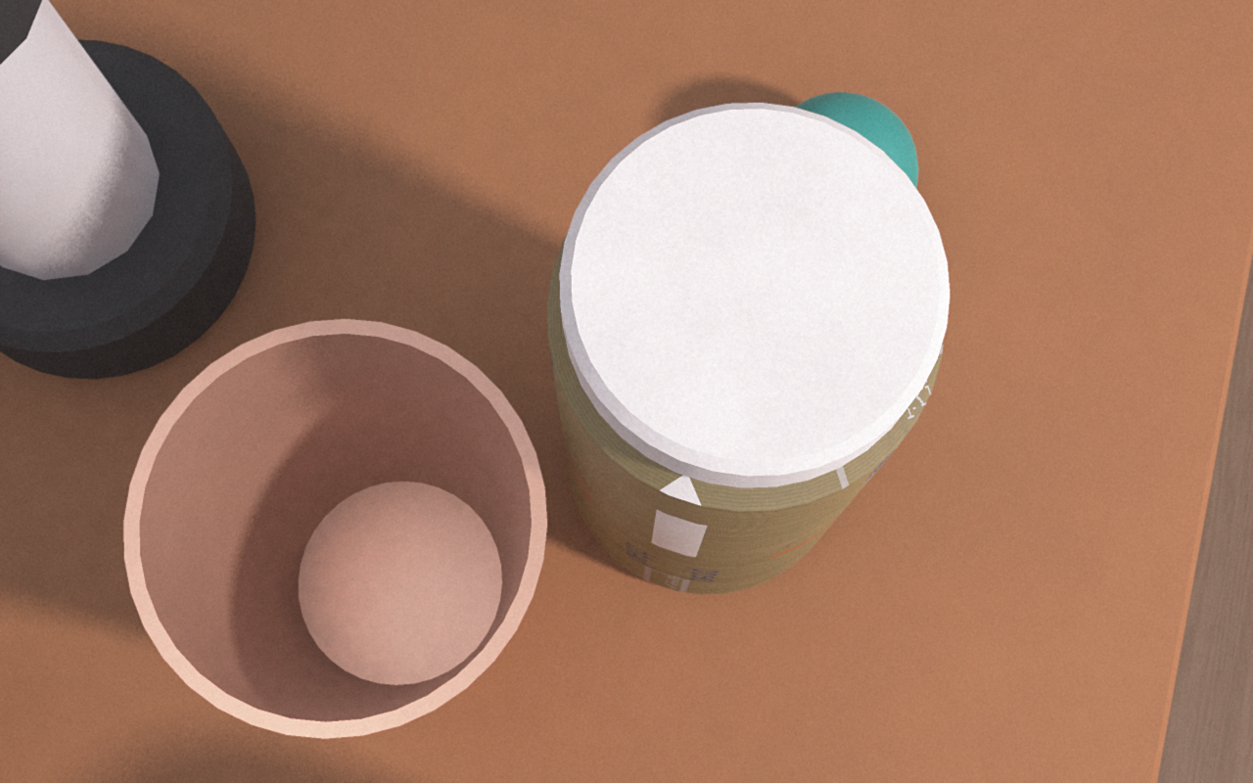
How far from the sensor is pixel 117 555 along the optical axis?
0.407 m

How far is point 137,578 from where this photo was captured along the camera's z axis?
0.306 meters

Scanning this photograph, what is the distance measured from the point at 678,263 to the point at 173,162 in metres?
0.180

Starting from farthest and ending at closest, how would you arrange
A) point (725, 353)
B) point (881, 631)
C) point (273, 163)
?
point (273, 163)
point (881, 631)
point (725, 353)

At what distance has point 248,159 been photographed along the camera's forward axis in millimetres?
432

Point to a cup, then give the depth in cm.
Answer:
[335, 529], 40.5 cm

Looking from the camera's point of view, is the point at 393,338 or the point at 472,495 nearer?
the point at 393,338

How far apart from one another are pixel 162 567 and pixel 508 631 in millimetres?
71

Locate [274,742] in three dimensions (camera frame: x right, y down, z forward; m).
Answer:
(-0.087, 0.086, 0.397)

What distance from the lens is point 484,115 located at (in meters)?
0.436

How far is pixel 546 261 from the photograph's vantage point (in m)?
0.426

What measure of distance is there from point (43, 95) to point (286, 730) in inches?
5.28

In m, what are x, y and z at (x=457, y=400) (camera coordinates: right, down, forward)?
(-0.035, 0.002, 0.334)

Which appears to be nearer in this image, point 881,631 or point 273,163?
point 881,631

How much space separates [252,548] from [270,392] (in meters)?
0.051

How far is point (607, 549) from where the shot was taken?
1.302 feet

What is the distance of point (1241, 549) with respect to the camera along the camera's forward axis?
1.166 metres

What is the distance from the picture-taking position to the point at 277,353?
321 millimetres
